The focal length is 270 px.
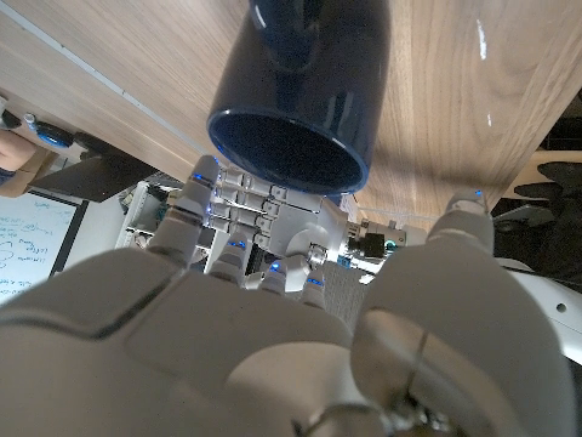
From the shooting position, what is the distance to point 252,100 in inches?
4.18

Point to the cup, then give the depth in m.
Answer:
[300,73], 0.104 m

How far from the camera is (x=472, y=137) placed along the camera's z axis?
238 millimetres

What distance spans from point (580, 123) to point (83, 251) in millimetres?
3131

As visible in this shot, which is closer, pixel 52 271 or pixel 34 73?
pixel 34 73

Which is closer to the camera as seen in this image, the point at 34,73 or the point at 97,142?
the point at 34,73

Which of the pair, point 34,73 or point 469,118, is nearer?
point 469,118

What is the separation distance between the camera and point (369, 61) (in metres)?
0.12

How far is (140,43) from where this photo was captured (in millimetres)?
264

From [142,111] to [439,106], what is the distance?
38.3 cm

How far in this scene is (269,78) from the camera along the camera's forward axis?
0.345ft

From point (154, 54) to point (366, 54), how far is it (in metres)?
0.24

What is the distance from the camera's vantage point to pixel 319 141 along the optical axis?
162 mm

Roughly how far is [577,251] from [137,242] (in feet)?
8.59

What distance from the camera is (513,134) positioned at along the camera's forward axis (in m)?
0.22

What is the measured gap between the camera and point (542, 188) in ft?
3.57

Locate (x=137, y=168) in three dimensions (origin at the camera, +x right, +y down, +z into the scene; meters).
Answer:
(-0.411, -0.125, 0.786)

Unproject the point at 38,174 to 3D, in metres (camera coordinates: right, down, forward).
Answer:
(-1.165, -0.188, 1.395)
